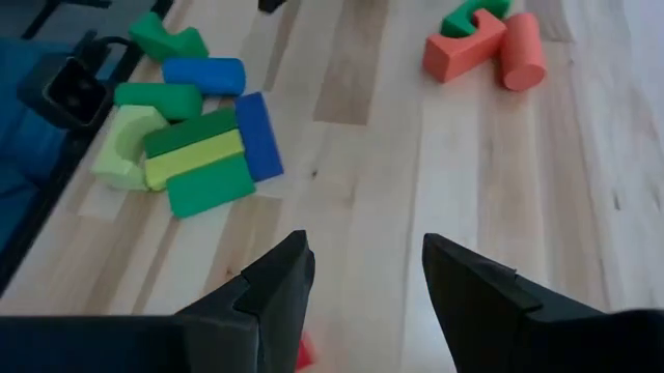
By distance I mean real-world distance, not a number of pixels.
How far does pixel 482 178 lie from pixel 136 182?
0.256m

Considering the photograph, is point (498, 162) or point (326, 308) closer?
point (326, 308)

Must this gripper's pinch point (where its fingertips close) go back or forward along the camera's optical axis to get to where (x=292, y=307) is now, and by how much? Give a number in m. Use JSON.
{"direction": "back", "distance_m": 0.029}

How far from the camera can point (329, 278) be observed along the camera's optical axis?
22.3 centimetres

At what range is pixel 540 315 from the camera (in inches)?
2.26

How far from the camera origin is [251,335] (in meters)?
0.055

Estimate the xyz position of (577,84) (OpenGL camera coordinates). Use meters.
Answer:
(0.201, 0.088, -0.279)

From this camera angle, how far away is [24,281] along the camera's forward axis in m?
0.236

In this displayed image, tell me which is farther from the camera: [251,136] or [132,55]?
[132,55]

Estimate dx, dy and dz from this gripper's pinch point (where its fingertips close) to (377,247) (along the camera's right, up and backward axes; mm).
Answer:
(17, -21, -121)

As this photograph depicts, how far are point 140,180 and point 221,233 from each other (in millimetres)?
74

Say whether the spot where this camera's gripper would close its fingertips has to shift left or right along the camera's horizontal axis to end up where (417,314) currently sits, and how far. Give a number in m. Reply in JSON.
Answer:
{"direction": "right", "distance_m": 0.040}

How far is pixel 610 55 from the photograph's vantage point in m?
0.289

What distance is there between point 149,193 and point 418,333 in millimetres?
221

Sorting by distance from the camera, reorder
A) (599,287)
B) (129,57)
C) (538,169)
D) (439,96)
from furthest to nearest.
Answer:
1. (129,57)
2. (439,96)
3. (538,169)
4. (599,287)

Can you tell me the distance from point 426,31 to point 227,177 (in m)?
0.229

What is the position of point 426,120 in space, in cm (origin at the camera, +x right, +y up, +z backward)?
(7.3, 5.5, -27.3)

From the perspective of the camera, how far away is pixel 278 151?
0.257 m

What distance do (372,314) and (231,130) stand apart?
6.83 inches

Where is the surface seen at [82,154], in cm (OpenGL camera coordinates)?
(-21.4, 2.9, -27.9)

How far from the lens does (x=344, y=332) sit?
208mm

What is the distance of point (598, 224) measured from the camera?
8.90 inches

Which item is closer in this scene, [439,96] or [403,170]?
[403,170]

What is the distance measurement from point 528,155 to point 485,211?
0.060 metres

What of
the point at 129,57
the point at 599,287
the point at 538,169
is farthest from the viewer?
the point at 129,57

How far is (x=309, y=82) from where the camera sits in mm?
300

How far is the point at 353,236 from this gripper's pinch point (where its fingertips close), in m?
0.126
